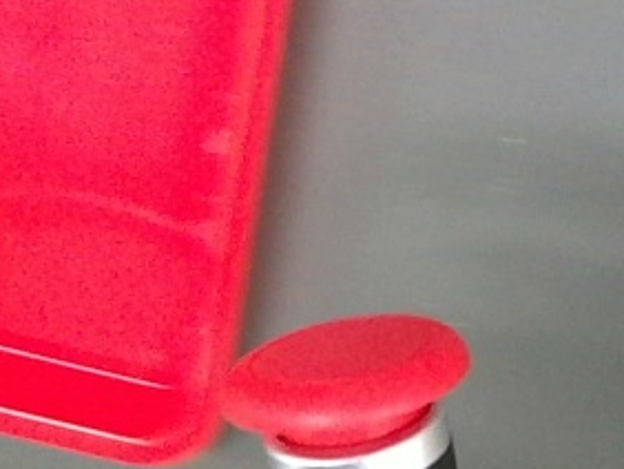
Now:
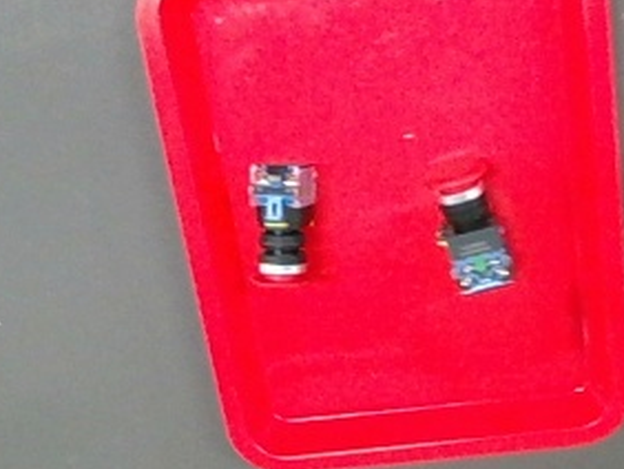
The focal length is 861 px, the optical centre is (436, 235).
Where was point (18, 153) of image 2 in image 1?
out of view
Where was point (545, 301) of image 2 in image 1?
[141, 249]
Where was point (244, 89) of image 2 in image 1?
out of view
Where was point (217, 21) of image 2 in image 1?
out of view
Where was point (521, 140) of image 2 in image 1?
[156, 1]
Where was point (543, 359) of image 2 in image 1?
[121, 326]
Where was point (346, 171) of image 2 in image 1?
out of view
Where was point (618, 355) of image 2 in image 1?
[213, 359]
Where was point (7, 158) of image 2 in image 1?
out of view
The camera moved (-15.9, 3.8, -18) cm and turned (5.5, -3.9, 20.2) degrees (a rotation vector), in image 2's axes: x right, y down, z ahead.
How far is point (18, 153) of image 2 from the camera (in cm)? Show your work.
Same point in image 1: out of view, so can't triangulate
Depth ≈ 53.8 cm
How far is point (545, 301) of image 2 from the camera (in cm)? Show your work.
Same point in image 1: (141, 249)
Lens distortion: small
With the camera's turn undone = (141, 249) rotated by (-5.5, 3.9, -20.2) degrees = (238, 420)
Disparity in x = 238 - 545 = -307 px
Pixels from centre = 238 - 436 = -198 px
Depth = (focal length · move right - pixels from centre · move ahead) / disparity = (861 · (-15.9) - (-198) · (-18)) / (-307) = (-13689.9 - 3564) / (-307) = -17253.9 / (-307) = 56.2 cm
